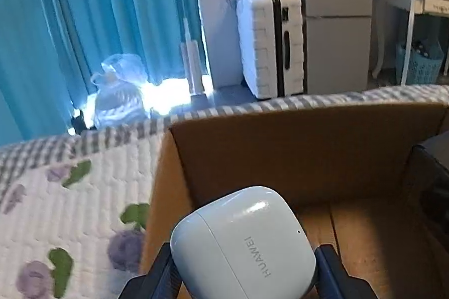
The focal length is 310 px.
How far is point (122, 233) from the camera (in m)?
0.272
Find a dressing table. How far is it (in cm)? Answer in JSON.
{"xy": [440, 5], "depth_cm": 133.8}
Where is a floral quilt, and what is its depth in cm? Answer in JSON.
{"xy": [48, 231], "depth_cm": 26.6}
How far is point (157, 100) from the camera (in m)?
1.983
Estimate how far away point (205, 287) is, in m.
0.094
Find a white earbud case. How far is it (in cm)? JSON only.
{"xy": [244, 256], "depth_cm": 9.8}
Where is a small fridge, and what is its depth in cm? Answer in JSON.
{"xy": [337, 25], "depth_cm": 148.4}
